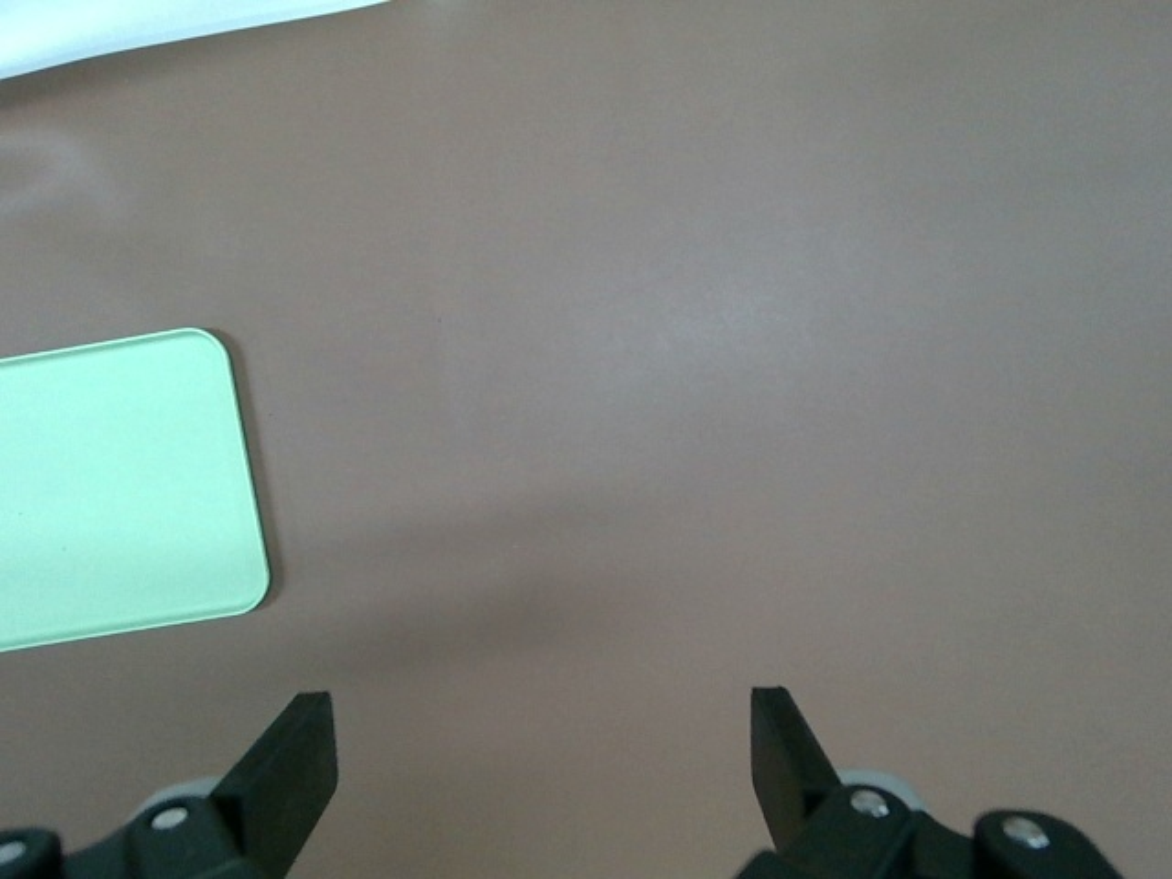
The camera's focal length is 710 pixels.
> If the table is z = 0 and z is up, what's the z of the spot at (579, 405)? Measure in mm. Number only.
0
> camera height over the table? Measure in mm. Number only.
640
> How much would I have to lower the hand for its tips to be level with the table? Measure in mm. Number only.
480
